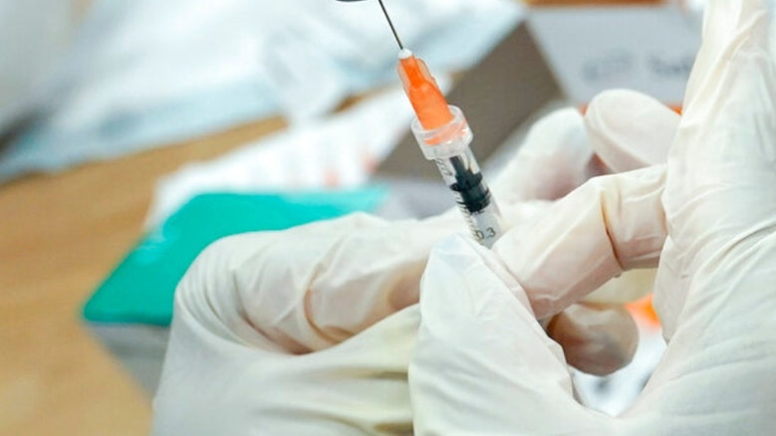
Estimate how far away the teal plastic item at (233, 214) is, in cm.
69.2
